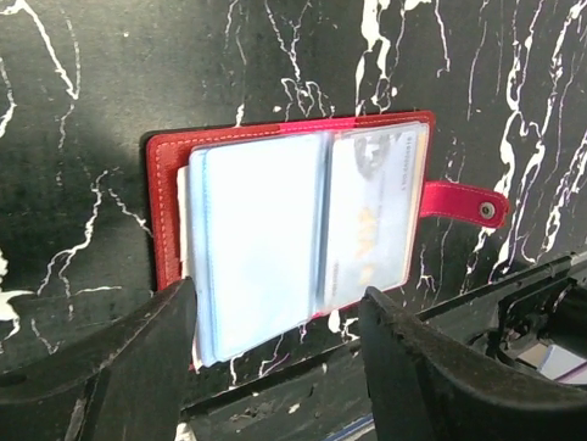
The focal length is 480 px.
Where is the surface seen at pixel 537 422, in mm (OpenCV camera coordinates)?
(24, 20, 46)

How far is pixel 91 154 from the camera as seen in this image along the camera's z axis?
6.30 inches

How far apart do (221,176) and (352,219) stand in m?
0.081

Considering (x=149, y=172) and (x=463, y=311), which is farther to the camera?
(x=463, y=311)

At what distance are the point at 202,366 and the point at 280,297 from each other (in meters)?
0.048

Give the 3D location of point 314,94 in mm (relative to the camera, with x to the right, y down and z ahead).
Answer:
(9, -55, 211)

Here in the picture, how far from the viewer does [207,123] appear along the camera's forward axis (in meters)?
0.183

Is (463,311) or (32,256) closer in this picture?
(32,256)

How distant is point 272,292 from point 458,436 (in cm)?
15.3

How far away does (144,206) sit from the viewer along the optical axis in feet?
0.584

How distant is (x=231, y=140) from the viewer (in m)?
0.186

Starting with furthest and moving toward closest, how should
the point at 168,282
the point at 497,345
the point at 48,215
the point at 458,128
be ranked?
the point at 497,345
the point at 458,128
the point at 168,282
the point at 48,215

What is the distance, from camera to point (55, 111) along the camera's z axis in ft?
0.489

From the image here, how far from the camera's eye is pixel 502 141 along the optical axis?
321 mm

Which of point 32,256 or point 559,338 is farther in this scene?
point 559,338

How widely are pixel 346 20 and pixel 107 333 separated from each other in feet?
0.549

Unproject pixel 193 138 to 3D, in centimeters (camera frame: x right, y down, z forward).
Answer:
(-3.7, -3.0, 17.7)

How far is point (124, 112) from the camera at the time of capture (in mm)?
163

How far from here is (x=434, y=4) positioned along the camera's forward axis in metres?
0.239

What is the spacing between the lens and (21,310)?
0.161 meters

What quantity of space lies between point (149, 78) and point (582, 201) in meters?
0.420

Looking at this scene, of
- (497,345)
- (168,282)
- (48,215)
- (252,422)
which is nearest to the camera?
(48,215)

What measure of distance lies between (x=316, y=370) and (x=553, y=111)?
253mm
